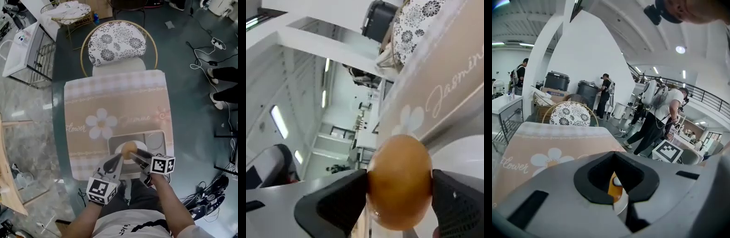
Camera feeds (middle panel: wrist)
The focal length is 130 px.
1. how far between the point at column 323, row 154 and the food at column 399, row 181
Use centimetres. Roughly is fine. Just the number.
540
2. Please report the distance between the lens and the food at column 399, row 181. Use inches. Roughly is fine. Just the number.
3
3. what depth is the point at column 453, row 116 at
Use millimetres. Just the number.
131
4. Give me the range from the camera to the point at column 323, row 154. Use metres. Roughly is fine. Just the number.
5.03
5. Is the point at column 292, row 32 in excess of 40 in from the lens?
yes
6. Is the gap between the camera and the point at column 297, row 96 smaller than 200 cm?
no
